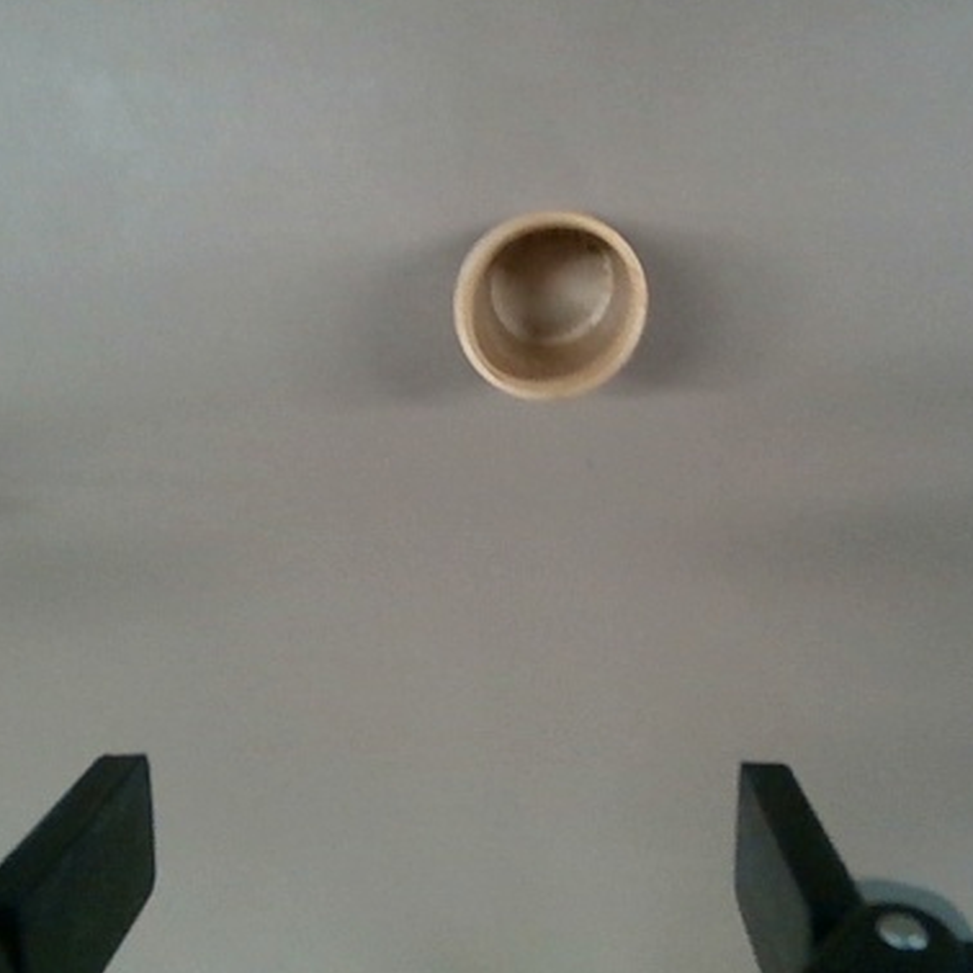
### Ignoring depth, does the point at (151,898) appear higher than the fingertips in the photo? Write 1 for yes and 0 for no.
0

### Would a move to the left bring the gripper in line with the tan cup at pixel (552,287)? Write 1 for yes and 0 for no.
0

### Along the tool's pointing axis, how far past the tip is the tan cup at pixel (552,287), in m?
0.386

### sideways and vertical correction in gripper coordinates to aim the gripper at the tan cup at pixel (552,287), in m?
right 0.031, up 0.088

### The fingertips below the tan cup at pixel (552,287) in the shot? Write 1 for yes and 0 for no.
1

